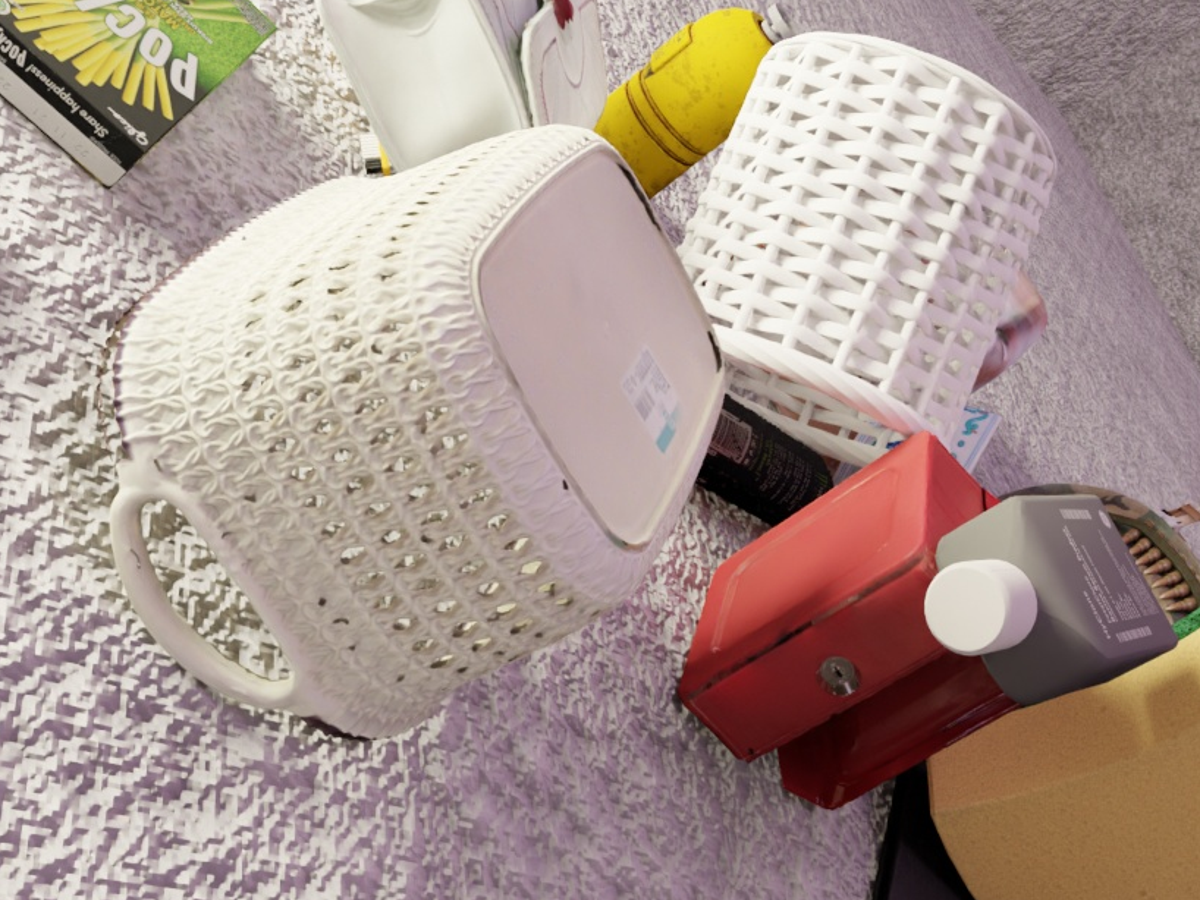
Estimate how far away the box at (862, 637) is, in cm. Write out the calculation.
Edges: (685, 707), (997, 501)
Physical size ≈ 18.8 cm
Size in pixels = √((997 − 685)² + (707 − 501)²) = 374 px
Focal length ≈ 1350 px
Distance from the camera = focal length × physical size / size in pixels = 1350 × 18.8 / 374 = 67.9 cm
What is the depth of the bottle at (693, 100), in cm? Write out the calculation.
Edges: (621, 155), (784, 17)
Physical size ≈ 13.8 cm
Size in pixels = √((784 − 621)² + (155 − 17)²) = 214 px
Distance from the camera = focal length × physical size / size in pixels = 1350 × 13.8 / 214 = 87.1 cm
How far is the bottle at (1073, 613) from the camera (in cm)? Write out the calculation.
Edges: (1005, 500), (1097, 685)
Physical size ≈ 9.0 cm
Size in pixels = √((1097 − 1005)² + (685 − 500)²) = 207 px
Distance from the camera = focal length × physical size / size in pixels = 1350 × 9.0 / 207 = 58.7 cm
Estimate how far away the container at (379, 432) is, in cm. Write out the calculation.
Edges: (114, 396), (723, 396)
Physical size ≈ 23.2 cm
Size in pixels = 723 − 114 = 609 px
Distance from the camera = focal length × physical size / size in pixels = 1350 × 23.2 / 609 = 51.4 cm
